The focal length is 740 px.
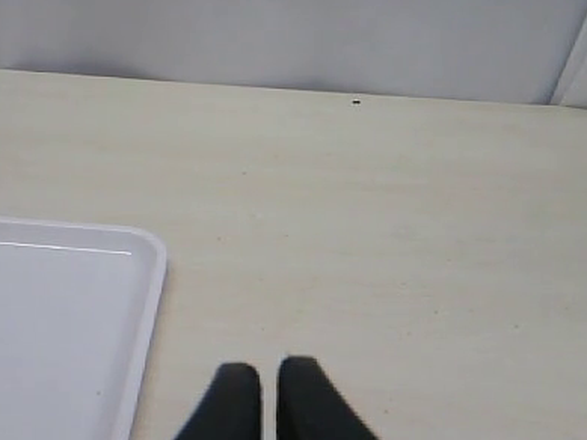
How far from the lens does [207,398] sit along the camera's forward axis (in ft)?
0.324

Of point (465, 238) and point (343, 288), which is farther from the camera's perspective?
point (465, 238)

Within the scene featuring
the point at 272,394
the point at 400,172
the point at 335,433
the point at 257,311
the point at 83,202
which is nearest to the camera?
the point at 335,433

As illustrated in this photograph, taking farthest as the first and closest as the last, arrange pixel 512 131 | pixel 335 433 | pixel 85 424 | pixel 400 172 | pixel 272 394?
pixel 512 131, pixel 400 172, pixel 85 424, pixel 272 394, pixel 335 433

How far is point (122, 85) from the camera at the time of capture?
0.659 metres

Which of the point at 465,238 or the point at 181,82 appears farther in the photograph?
the point at 181,82

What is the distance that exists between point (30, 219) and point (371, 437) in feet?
1.304

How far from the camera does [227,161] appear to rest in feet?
1.834

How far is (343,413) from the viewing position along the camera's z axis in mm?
95

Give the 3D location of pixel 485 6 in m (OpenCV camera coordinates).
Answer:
(0.152, -0.170, 0.615)

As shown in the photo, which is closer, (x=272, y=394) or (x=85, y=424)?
(x=272, y=394)

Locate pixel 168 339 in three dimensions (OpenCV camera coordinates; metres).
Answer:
(-0.067, 0.064, 0.394)

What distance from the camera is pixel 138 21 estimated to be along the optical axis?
63.3cm

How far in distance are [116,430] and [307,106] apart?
38.7cm

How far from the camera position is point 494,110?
0.672 meters

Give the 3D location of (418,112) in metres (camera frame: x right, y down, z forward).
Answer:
(0.108, -0.093, 0.660)

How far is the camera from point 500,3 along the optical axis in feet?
2.013

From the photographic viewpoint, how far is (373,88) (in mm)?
665

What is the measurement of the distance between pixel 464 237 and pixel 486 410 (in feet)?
0.499

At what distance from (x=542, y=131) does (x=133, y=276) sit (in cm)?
38.3

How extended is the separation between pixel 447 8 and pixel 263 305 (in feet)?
1.059

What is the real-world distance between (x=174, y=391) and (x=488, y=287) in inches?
8.06

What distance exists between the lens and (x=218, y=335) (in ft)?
1.312
